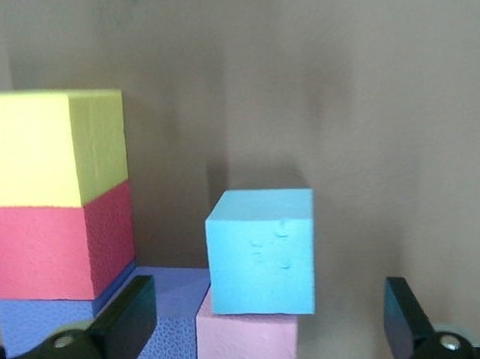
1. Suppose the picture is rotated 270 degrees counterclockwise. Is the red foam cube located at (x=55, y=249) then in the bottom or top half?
top
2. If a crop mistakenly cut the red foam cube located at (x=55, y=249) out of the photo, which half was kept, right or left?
right
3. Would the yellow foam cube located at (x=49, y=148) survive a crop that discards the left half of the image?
no
